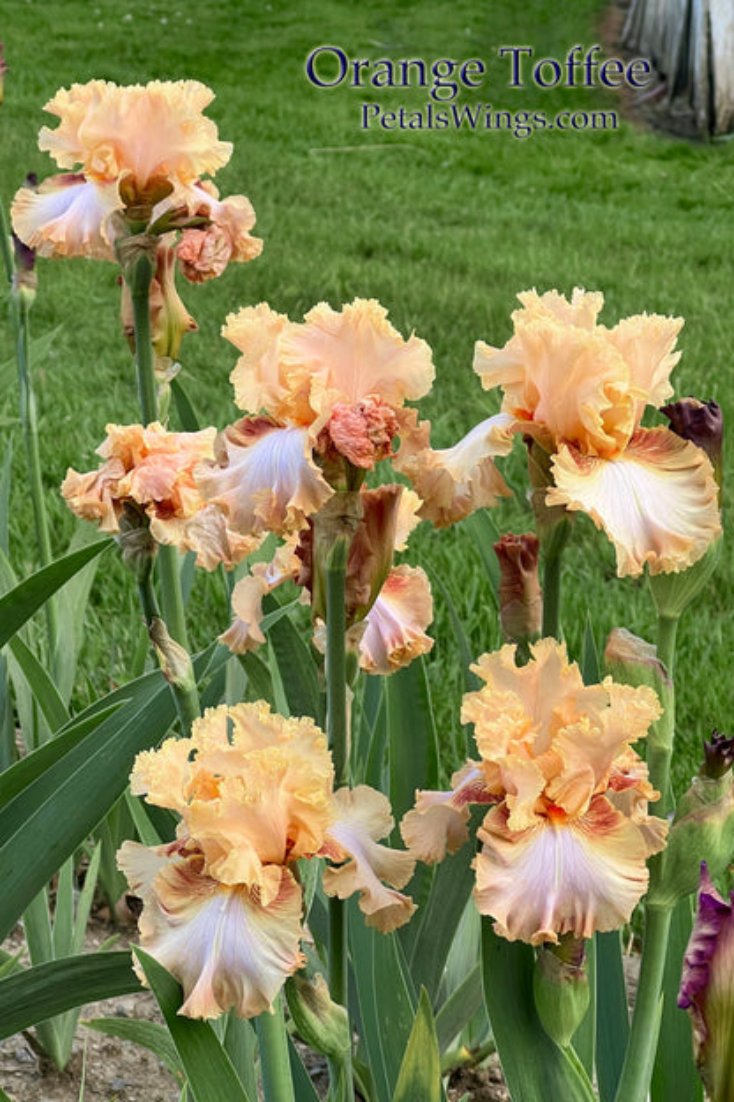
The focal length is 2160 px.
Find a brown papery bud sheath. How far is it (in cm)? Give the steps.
Location: (519, 587)
Edges: (517, 535), (521, 641)
Size in pixels = √((521 − 517)² + (641 − 535)²) = 106 px
True size ≈ 6.1 cm
Depth = focal length × true size / size in pixels = 2160 × 6.1 / 106 = 124.3 cm
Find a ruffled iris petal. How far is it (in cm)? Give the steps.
Location: (561, 873)
Edges: (475, 890), (660, 848)
Size in pixels = √((660 − 475)² + (890 − 848)²) = 190 px
True size ≈ 8.8 cm
Depth = focal length × true size / size in pixels = 2160 × 8.8 / 190 = 100.0 cm
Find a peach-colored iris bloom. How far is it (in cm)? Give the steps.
Location: (253, 853)
Edges: (207, 1016), (292, 719)
Size in pixels = √((292 − 207)² + (1016 − 719)²) = 309 px
True size ≈ 14.6 cm
Depth = focal length × true size / size in pixels = 2160 × 14.6 / 309 = 102.1 cm
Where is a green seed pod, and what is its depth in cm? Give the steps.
Location: (561, 989)
Edges: (561, 938), (561, 1048)
Size in pixels = 1048 − 938 = 110 px
True size ≈ 5.3 cm
Depth = focal length × true size / size in pixels = 2160 × 5.3 / 110 = 104.1 cm
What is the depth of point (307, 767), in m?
1.021
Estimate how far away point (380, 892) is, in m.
1.063
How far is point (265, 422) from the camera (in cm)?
112.0
